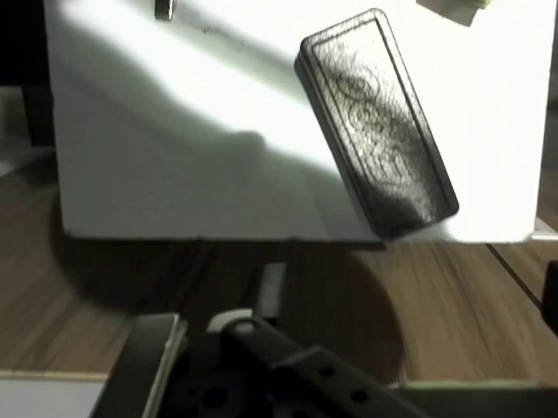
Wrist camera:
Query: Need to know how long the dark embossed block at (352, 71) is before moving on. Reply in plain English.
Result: 130 mm, roughly.
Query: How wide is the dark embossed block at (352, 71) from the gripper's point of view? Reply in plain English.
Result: I'd say 59 mm.
